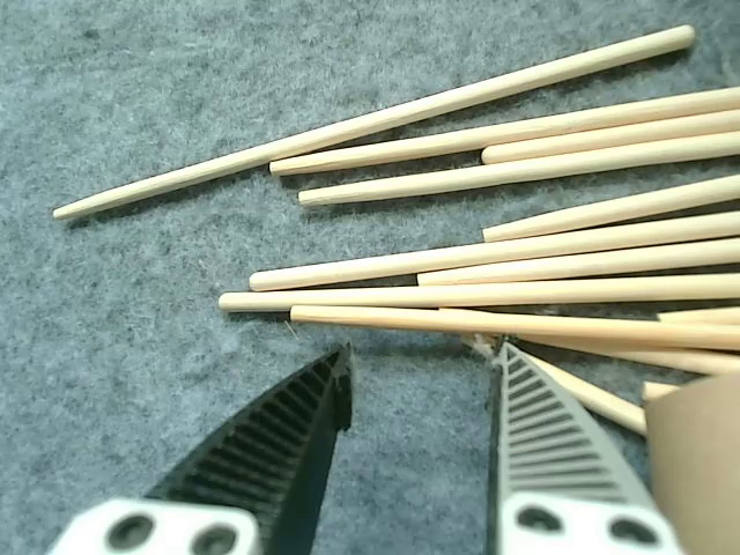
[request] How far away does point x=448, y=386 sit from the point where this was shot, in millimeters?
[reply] about 138 millimeters
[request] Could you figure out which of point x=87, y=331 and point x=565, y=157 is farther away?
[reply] point x=87, y=331
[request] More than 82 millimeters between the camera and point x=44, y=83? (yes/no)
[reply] yes
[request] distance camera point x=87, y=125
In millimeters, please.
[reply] about 176 millimeters
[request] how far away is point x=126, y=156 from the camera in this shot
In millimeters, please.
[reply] about 171 millimeters
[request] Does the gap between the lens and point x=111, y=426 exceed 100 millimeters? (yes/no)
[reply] yes
